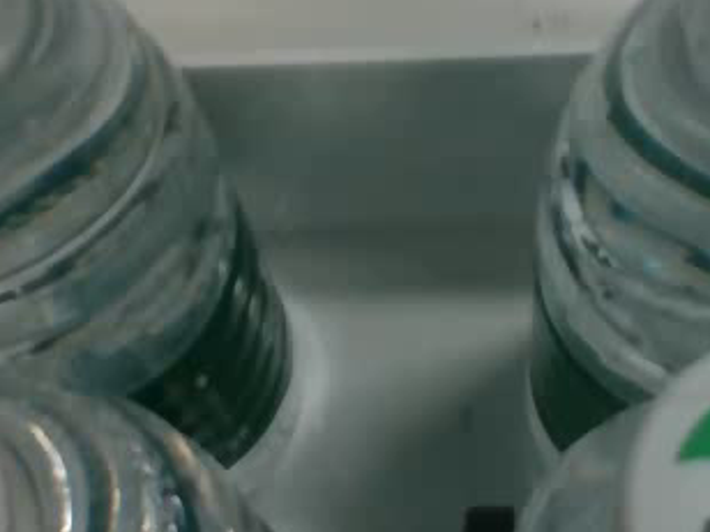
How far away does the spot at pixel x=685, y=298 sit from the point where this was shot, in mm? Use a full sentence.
The spot at pixel x=685, y=298 sits 181 millimetres from the camera.

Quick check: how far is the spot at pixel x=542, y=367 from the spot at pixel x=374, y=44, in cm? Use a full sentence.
From the spot at pixel x=542, y=367 to the spot at pixel x=374, y=44 it is 14.4 centimetres.

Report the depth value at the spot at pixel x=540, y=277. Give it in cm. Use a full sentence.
The distance between the lens and the spot at pixel x=540, y=277 is 21.5 centimetres.

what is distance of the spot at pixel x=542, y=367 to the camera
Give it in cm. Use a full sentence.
The range from the camera to the spot at pixel x=542, y=367 is 23.8 centimetres.

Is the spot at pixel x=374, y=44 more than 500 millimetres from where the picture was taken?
No.

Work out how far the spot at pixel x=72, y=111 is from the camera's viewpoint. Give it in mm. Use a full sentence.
Measured from the camera, the spot at pixel x=72, y=111 is 180 millimetres away.

